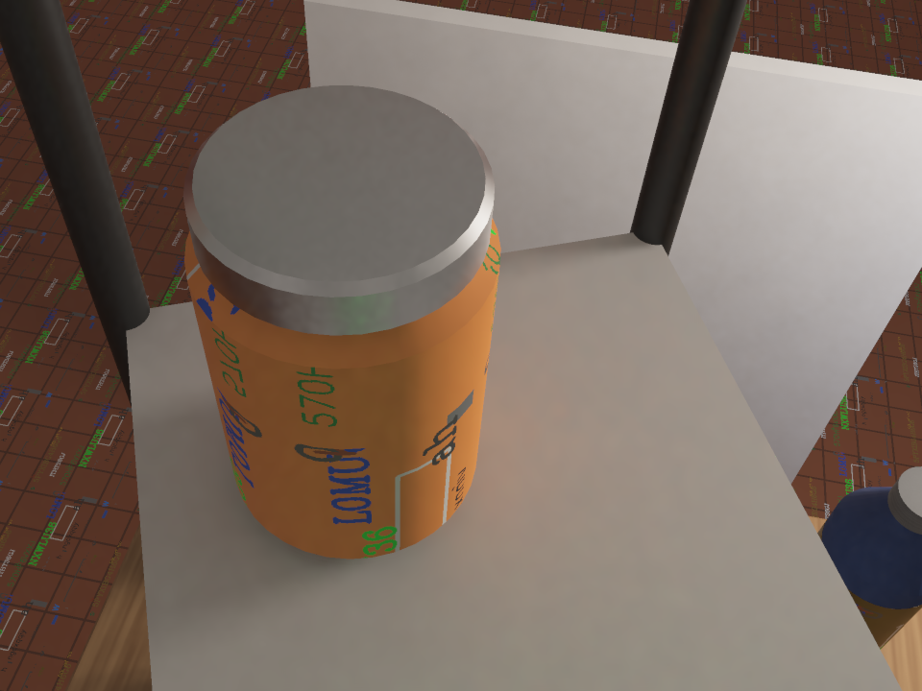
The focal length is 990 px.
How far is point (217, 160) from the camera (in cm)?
19.9
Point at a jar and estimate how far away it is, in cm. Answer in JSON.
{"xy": [345, 311], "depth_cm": 18.4}
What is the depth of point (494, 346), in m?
0.31
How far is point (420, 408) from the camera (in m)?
0.21
